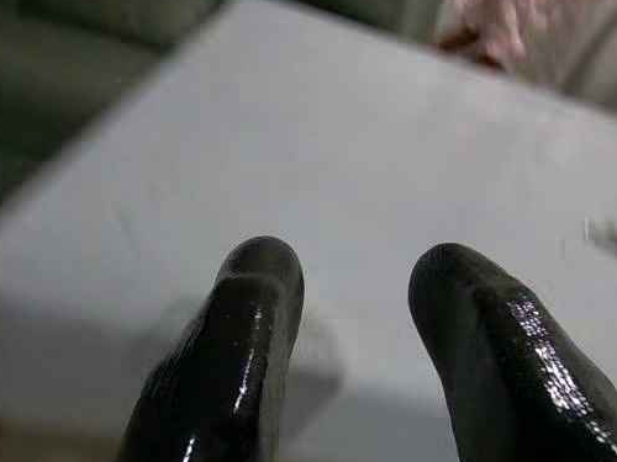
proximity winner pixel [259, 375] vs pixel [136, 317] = Pixel [259, 375]
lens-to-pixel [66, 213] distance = 16.6cm
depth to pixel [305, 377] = 14.3cm
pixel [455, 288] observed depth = 8.5cm
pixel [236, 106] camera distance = 31.5cm
